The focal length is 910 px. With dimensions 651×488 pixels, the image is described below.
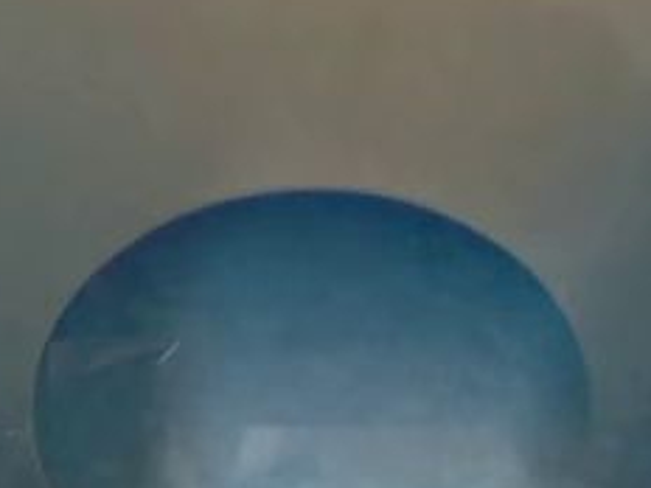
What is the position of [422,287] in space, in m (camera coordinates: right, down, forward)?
(0.007, 0.003, 0.067)

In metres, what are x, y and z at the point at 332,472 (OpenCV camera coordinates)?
(0.001, 0.019, 0.073)

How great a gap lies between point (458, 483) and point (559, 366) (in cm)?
1.3

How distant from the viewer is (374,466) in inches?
2.88

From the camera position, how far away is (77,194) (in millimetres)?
63

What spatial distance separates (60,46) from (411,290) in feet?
0.10

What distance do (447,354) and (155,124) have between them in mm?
27

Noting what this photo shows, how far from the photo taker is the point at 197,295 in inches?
2.62

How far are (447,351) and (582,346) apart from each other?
0.01 metres

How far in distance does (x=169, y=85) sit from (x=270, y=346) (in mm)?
21

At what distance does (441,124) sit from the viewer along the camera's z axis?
0.203 feet

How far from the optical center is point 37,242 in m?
0.06

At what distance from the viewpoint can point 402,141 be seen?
0.06 metres

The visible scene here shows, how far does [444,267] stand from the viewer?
2.61 inches

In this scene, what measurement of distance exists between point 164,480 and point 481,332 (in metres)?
0.03

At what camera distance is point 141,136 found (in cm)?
6.2

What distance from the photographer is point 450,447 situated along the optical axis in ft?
0.24

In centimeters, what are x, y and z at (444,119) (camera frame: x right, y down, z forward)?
(0.8, -0.8, 6.2)
